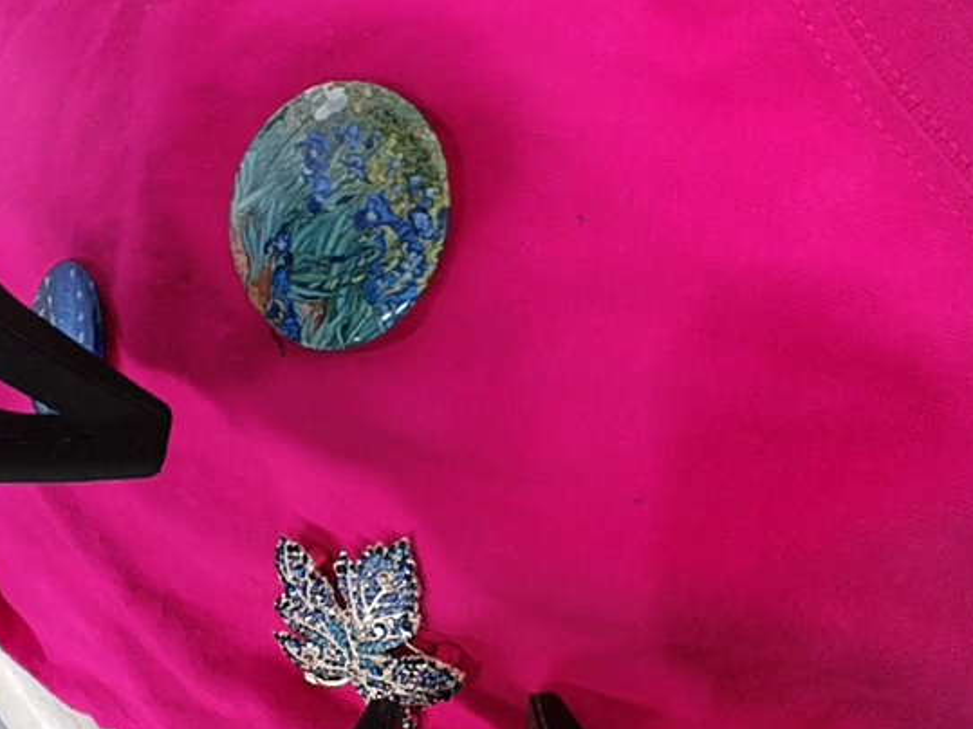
Would shoving the round flower-painted badge leftward bring it closer to the middle of the picture?
(A) no
(B) yes
A
Would lifting the round flower-painted badge straight up in the picture leave it on the left side of the image?
(A) yes
(B) no
A
